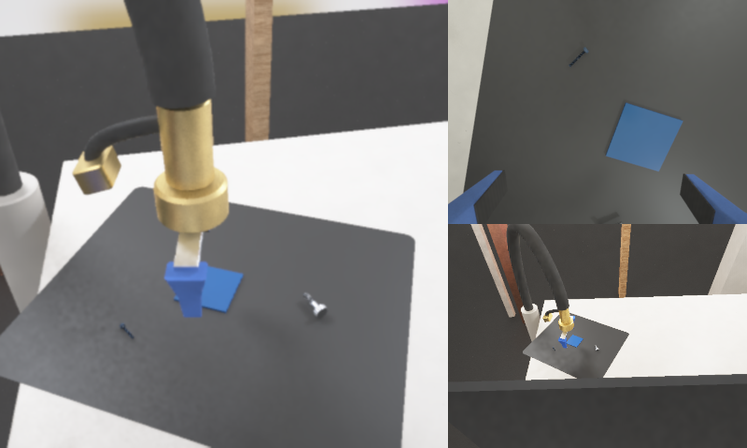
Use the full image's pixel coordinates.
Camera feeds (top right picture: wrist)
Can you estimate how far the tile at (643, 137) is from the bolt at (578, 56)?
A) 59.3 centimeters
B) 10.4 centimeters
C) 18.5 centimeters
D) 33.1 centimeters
B)
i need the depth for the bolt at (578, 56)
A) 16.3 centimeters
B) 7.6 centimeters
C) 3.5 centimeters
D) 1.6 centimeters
A)
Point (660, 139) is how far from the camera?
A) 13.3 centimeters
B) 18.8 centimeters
B)
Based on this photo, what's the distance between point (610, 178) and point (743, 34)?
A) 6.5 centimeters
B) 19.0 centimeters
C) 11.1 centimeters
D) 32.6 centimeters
B)
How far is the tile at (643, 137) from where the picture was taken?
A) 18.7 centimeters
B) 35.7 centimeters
A)
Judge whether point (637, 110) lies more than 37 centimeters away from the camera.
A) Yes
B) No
B)
